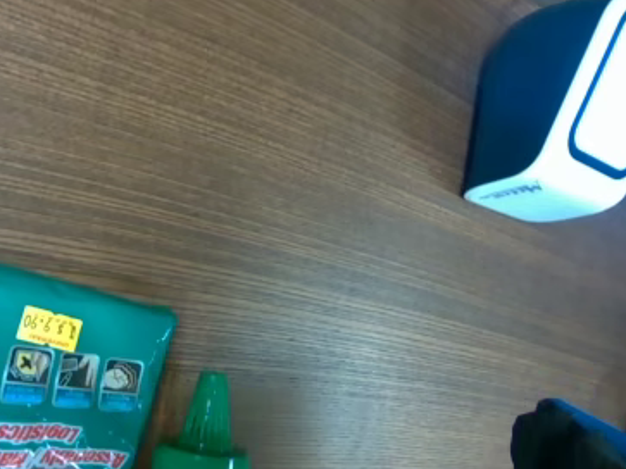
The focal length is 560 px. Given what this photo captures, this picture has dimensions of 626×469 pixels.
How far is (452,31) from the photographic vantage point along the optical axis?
34.6 cm

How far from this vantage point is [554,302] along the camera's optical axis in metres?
0.413

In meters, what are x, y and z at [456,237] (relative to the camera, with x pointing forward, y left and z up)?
(0.351, -0.086, -0.002)

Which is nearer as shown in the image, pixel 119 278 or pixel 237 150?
pixel 119 278

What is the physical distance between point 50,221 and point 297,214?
0.117 m

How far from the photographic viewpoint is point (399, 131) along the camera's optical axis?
0.321 m

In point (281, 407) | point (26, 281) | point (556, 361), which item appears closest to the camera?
point (26, 281)

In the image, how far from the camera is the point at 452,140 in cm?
34.7

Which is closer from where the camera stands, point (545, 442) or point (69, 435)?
point (545, 442)

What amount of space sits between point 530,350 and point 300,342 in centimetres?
19.4

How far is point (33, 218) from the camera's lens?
0.681 ft

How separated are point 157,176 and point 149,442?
11.5cm

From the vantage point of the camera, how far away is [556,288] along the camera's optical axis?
16.30 inches

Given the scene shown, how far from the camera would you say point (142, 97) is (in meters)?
0.232

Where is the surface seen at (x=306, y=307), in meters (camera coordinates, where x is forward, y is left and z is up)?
(0.284, 0.004, -0.037)

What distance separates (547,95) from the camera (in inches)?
12.14

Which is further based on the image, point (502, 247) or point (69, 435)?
point (502, 247)

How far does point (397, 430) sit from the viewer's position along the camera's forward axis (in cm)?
32.4

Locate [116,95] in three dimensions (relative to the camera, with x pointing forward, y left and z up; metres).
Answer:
(0.226, 0.082, 0.058)

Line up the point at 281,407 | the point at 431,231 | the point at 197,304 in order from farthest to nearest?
the point at 431,231 → the point at 281,407 → the point at 197,304

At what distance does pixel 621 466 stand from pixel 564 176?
265 millimetres

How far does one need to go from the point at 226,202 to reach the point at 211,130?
3.4 centimetres

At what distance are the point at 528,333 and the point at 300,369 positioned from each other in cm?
18.9
